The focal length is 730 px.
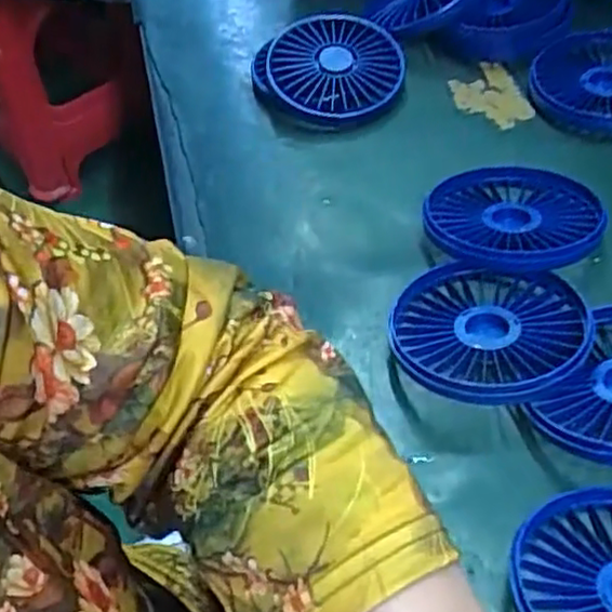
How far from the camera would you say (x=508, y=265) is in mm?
365

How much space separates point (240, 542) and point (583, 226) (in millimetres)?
241

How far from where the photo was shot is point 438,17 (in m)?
0.489

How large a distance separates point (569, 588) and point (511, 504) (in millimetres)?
46

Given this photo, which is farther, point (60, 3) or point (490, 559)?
point (60, 3)

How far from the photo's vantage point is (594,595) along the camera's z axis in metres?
0.265

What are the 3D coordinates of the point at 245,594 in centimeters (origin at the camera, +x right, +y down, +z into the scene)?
(-2.0, 9.7, 24.6)

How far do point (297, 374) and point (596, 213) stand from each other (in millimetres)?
206

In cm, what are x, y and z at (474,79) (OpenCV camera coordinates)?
(10.9, -14.8, 48.3)

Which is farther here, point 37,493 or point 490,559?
point 490,559

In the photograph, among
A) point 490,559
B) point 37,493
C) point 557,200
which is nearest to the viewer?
point 37,493

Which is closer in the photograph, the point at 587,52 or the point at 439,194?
the point at 439,194

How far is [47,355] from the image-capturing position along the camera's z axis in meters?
0.209

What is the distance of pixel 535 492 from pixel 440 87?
0.913 ft

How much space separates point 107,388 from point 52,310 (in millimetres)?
28

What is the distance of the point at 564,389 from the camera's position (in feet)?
1.038

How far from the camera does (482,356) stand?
332mm

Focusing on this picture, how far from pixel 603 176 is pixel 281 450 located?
275 mm

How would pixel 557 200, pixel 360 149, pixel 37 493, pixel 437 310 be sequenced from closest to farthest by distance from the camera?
pixel 37 493 → pixel 437 310 → pixel 557 200 → pixel 360 149

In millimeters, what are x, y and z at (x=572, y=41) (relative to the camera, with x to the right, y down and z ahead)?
(172, -171, 481)

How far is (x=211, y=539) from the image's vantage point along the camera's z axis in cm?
25.3

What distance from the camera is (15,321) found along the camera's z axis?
0.675ft

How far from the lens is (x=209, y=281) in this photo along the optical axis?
27.6 cm
